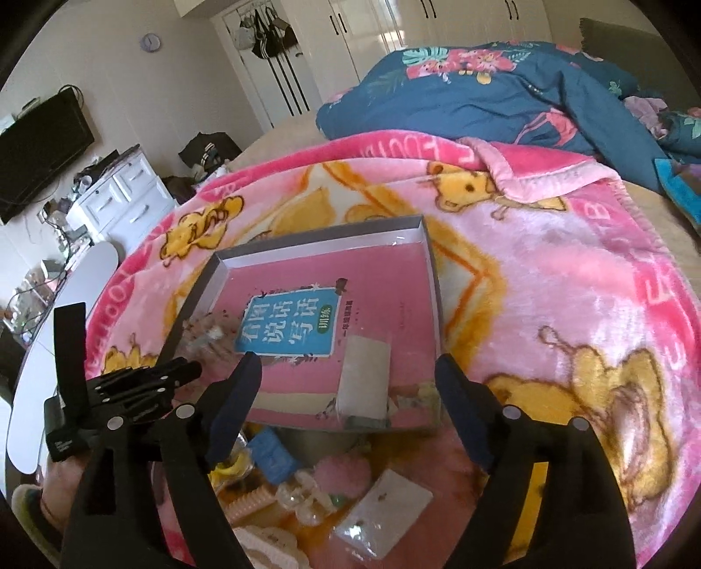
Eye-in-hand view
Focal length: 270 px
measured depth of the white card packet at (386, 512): 132 mm
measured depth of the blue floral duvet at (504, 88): 319 mm
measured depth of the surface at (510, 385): 176 mm
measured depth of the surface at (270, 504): 154 mm
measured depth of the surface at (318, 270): 331 mm
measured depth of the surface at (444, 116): 374 mm
